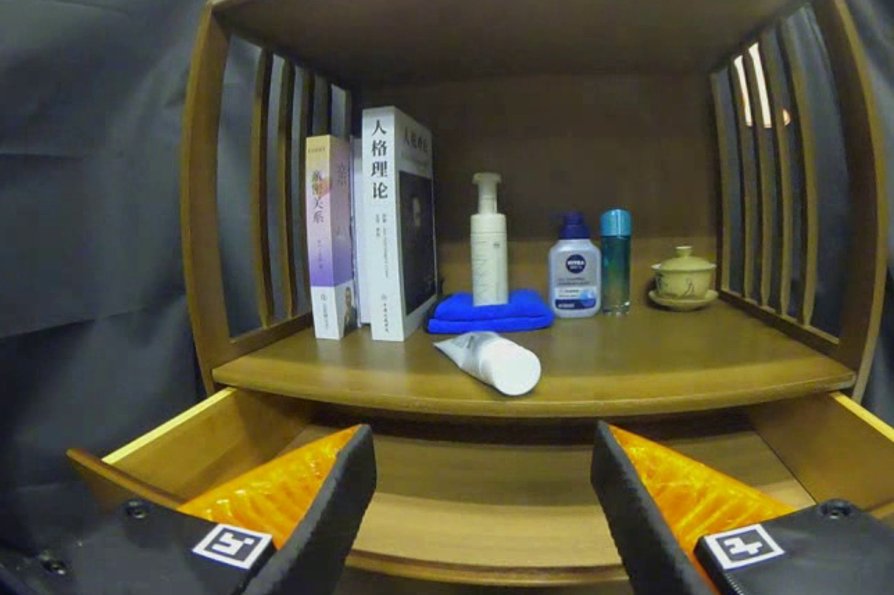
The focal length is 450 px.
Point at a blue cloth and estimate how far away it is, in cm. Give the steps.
Position in the image: (522, 315)
Endpoints: (430, 314), (549, 309)
Size in pixels = √((549 − 430)² + (314 − 309)²) = 119 px
True size ≈ 12.6 cm
Depth = focal length × true size ÷ size in pixels = 450 × 12.6 ÷ 119 = 47.6 cm
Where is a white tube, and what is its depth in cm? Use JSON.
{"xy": [479, 350], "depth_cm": 32.3}
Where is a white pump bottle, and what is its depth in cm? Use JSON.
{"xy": [486, 221], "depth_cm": 52.2}
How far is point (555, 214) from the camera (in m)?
0.611
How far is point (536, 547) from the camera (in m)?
0.254
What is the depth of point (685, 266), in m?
0.500
